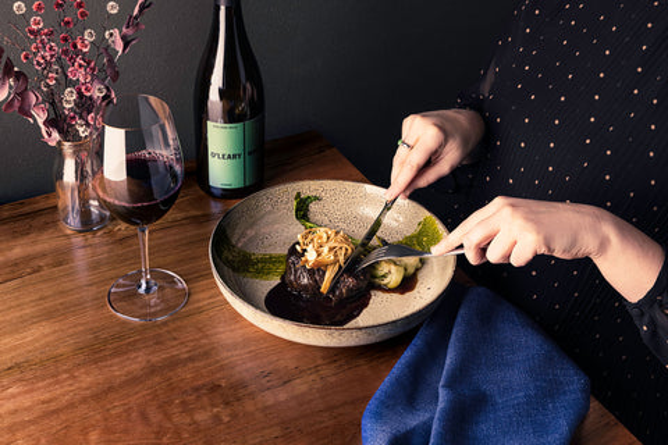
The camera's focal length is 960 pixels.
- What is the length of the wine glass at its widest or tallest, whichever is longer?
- 0.208 meters
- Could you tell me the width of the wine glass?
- 0.069 meters
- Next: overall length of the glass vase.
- 0.097 meters
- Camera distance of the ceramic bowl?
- 1.087 meters
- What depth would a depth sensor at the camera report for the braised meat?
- 0.947 meters
